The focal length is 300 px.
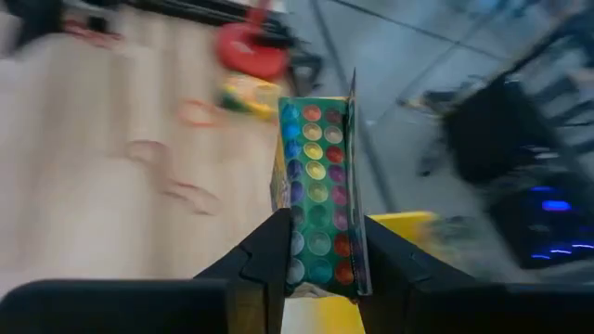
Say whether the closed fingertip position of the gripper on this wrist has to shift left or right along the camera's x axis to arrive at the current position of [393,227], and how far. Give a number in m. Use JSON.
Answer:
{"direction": "right", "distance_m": 0.085}

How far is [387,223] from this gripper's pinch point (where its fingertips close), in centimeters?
19.7

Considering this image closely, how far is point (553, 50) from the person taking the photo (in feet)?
7.23

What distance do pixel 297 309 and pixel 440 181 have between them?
1.97m

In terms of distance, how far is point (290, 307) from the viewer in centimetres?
40.0

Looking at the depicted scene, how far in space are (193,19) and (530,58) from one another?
2.74m

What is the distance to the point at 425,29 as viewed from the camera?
341.5cm

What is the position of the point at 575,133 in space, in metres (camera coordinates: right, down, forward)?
(1.984, -0.251, 2.091)

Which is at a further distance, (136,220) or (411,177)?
(411,177)

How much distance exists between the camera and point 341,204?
9.4 cm

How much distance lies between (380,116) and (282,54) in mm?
1703

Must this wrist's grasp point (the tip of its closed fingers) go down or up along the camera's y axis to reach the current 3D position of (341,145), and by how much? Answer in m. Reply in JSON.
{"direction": "up", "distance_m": 0.027}

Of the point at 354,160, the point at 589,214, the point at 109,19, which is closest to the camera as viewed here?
the point at 354,160

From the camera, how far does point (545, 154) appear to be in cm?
193.0

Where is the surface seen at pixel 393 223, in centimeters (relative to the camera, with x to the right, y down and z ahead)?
(9.5, 5.2, 28.8)

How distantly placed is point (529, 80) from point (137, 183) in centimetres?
288.0

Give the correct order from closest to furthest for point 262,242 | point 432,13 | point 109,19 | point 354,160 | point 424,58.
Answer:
point 262,242 < point 354,160 < point 109,19 < point 424,58 < point 432,13

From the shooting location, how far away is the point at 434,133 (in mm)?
2371

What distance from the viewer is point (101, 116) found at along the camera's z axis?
426 mm

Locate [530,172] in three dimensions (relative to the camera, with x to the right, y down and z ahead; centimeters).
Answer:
(163.9, 2.3, 206.0)

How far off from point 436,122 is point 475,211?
0.79m

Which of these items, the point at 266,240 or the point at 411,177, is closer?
the point at 266,240

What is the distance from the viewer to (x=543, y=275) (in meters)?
2.00

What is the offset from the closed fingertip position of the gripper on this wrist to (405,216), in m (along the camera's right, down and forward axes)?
(0.097, 0.028, 0.182)

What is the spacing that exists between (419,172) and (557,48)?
1.42m

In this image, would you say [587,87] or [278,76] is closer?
[278,76]

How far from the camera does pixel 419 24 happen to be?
3.39 m
